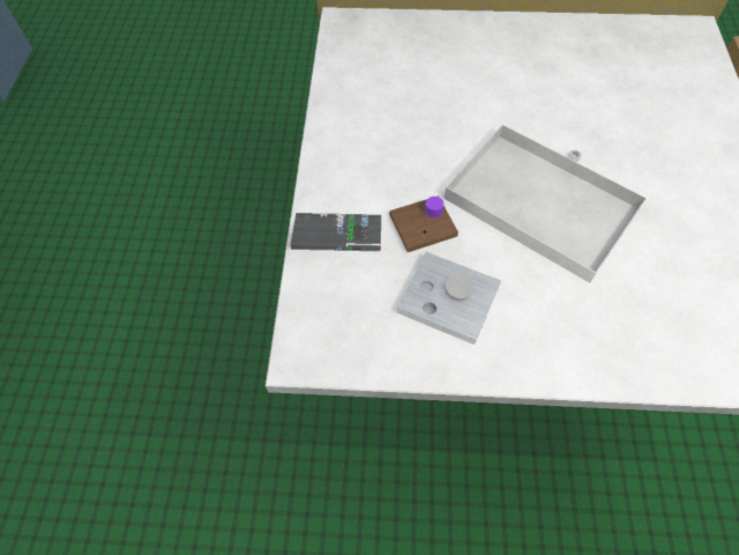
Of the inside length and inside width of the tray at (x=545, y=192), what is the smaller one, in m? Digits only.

0.176

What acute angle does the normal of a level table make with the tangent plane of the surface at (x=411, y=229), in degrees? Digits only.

90

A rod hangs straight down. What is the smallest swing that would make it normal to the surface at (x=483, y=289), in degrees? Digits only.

0

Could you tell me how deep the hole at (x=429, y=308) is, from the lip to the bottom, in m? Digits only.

0.013

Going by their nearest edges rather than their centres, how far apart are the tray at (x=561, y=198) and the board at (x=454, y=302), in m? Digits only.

0.088

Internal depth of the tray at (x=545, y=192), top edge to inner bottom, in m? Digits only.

0.029

